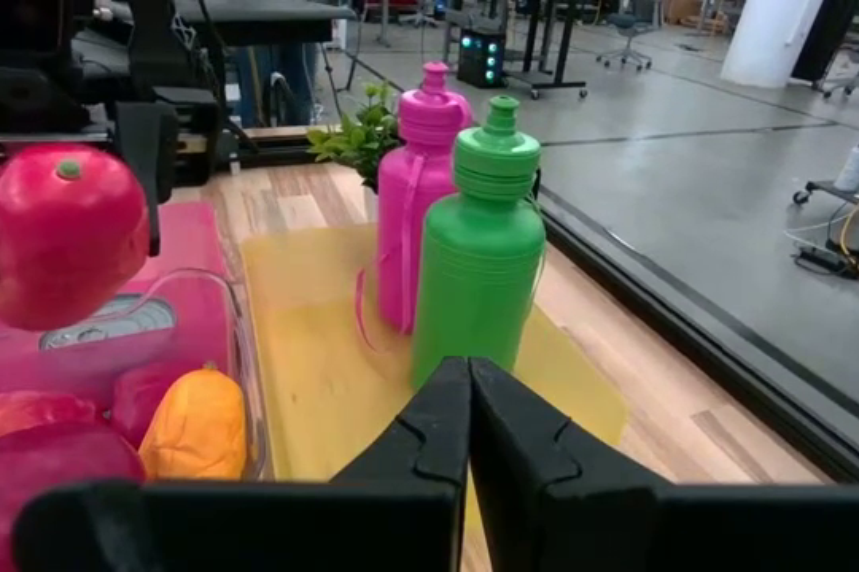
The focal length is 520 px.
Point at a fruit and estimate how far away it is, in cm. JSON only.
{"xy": [62, 231], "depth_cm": 17.8}
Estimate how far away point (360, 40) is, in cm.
569.2
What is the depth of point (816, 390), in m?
1.685
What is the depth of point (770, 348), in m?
1.862
